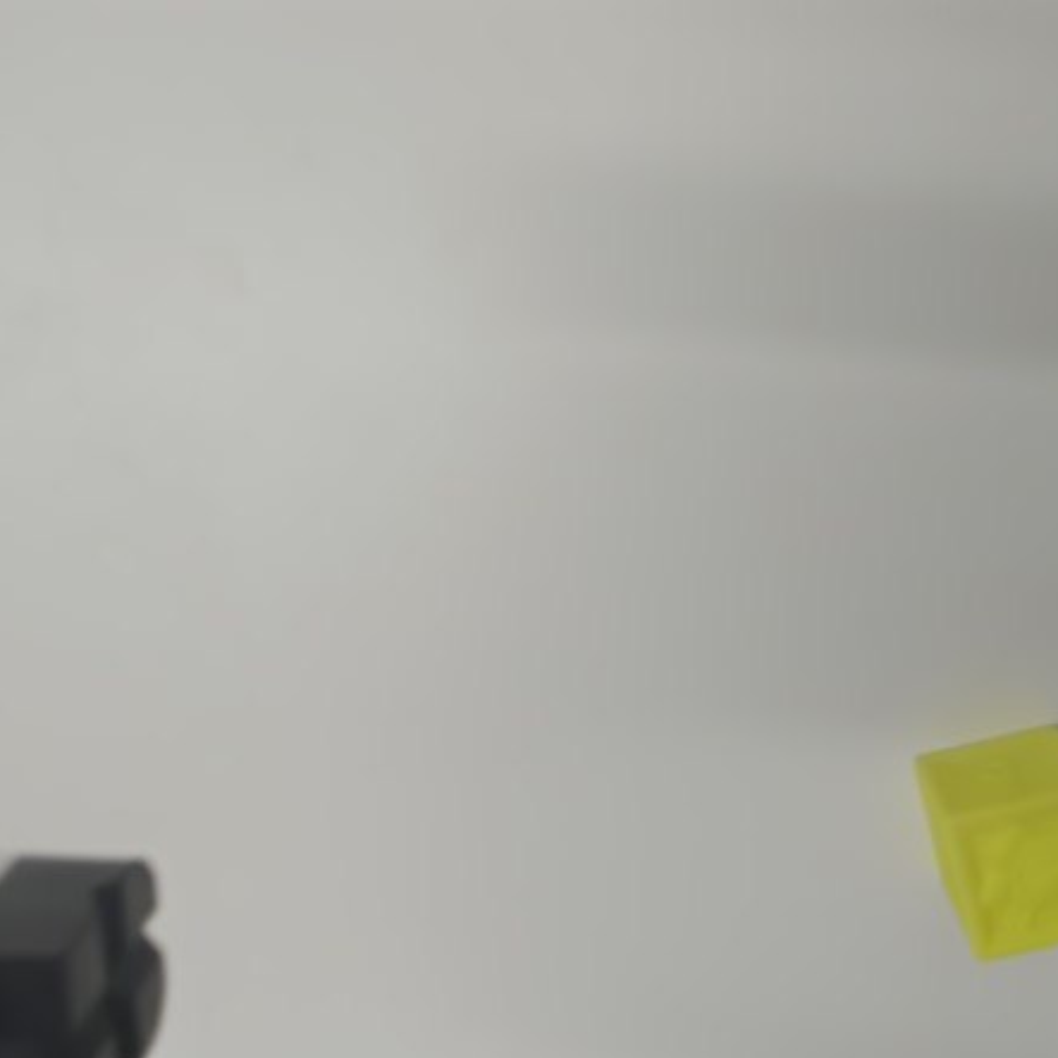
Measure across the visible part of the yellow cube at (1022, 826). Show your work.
Actual size: about 7.4 cm
Opposite edges: (1001, 736), (1050, 943)
Size in the image = sqrt((1050 - 1001)^2 + (943 - 736)^2) = 213 px
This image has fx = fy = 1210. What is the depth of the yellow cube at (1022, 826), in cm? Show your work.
Depth = focal length * actual size / size in the image = 1210 * 7.4 / 213 = 42.0 cm
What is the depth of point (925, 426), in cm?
42.3
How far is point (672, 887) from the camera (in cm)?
46.9
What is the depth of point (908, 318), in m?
0.413
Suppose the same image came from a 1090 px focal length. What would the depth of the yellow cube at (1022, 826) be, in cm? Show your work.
Depth = focal length * actual size / size in the image = 1090 * 7.4 / 213 = 37.9 cm
